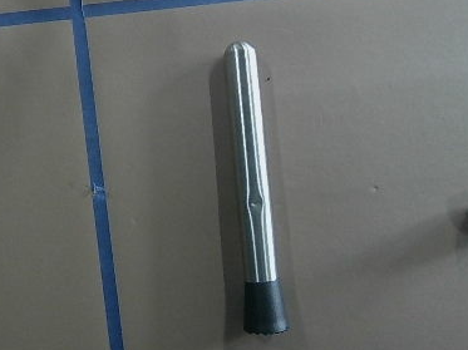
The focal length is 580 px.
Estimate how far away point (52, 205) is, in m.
0.42
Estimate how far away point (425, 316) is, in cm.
43.6
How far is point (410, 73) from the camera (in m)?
0.45
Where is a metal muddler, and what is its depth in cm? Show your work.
Pixel: (265, 314)
Edge pixels: (246, 42), (266, 334)
Size in the image = √((266 - 246)² + (334 - 42)²) = 293 px
True size ≈ 20.6 cm
Distance = focal length × true size / size in the image = 580 × 20.6 / 293 = 40.8 cm
